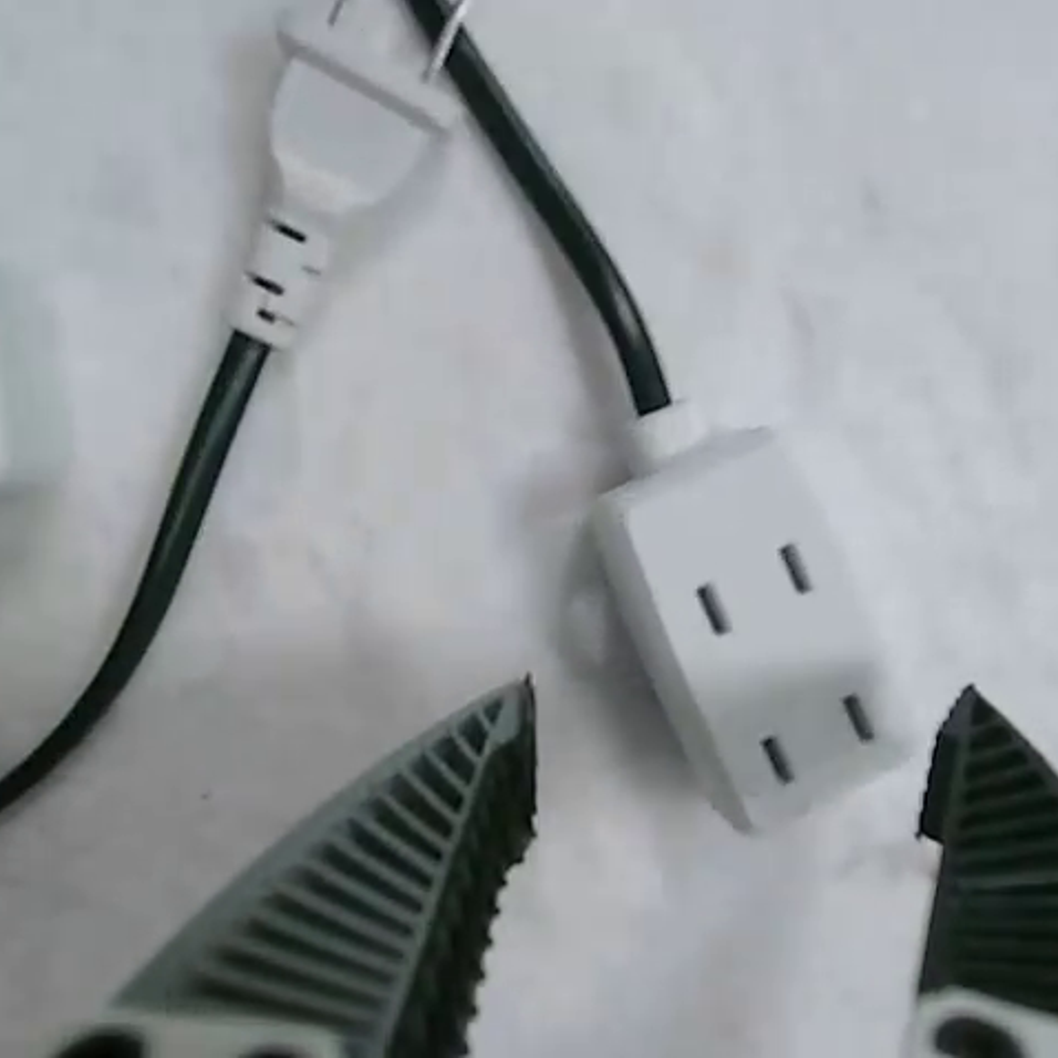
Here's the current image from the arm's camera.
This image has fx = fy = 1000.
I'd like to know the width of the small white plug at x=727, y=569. 2.8 cm
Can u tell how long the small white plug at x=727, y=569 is 4.8 cm
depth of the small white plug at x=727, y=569 12.5 cm
